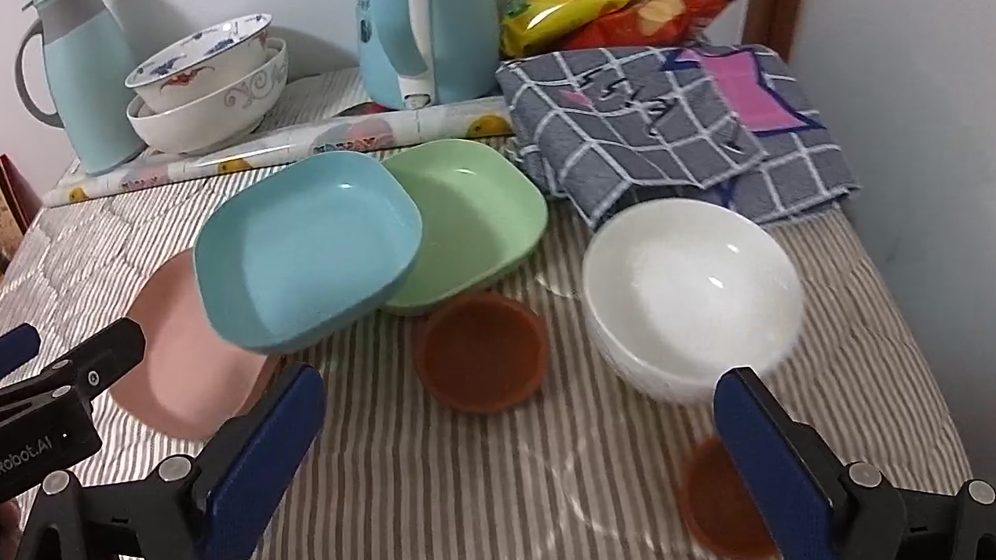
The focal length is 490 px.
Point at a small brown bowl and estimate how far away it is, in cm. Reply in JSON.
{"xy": [479, 355], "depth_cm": 26.0}
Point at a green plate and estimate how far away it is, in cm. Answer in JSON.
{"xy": [484, 217], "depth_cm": 35.2}
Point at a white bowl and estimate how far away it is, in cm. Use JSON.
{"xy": [201, 124], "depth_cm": 37.0}
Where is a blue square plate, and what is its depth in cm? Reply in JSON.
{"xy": [319, 241], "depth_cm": 29.3}
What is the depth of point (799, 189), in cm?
32.7
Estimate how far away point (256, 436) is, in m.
0.077
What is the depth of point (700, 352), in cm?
25.2
